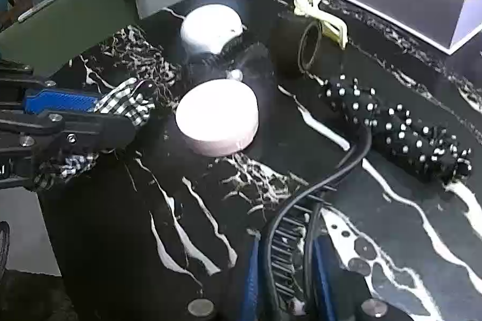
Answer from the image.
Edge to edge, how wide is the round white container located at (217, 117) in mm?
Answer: 49mm.
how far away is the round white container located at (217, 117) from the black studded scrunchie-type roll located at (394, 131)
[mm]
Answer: 103mm.
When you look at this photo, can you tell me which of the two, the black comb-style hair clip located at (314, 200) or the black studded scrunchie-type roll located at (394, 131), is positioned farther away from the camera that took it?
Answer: The black studded scrunchie-type roll.
